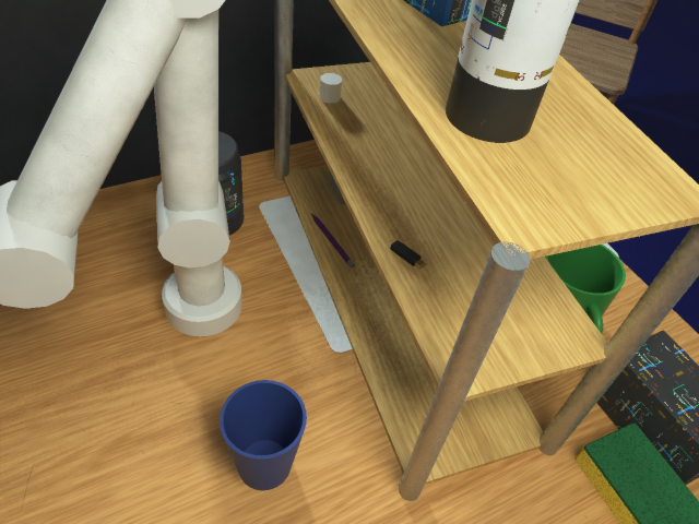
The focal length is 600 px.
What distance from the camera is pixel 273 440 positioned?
58.0cm

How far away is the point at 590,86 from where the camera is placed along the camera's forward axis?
0.455m

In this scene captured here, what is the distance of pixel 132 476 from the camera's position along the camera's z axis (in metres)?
0.550

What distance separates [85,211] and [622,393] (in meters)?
0.530

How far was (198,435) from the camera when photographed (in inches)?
22.92

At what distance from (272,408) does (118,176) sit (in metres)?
0.677

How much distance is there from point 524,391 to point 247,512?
0.316 m

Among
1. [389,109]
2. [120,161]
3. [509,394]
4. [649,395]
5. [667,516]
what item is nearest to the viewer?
[667,516]

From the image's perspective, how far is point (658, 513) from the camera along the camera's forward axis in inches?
21.26

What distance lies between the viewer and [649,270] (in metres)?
2.152

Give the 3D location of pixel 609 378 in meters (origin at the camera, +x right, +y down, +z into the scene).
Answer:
(0.215, 0.096, 0.494)

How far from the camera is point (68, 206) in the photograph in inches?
16.64

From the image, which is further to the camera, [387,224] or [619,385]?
[619,385]

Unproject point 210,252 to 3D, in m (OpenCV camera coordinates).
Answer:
(-0.133, -0.009, 0.571)

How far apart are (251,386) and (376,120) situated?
0.332 m

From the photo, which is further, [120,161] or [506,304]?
[120,161]

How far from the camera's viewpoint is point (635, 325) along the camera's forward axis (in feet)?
1.467
